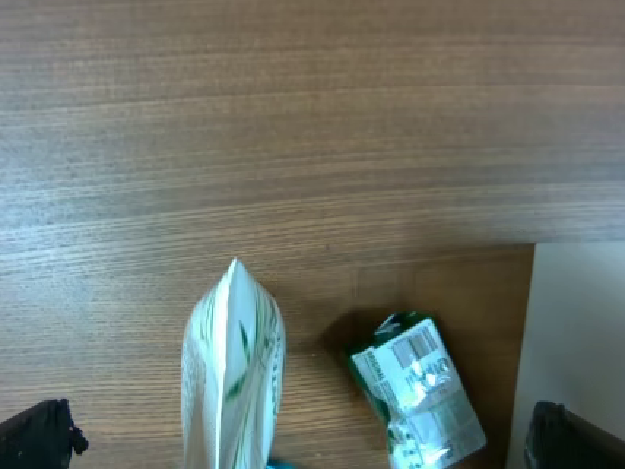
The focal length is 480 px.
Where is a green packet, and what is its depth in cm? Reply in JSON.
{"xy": [399, 364], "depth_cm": 27.0}
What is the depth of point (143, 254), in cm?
28.6
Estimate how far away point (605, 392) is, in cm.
23.5
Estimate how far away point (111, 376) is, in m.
0.28
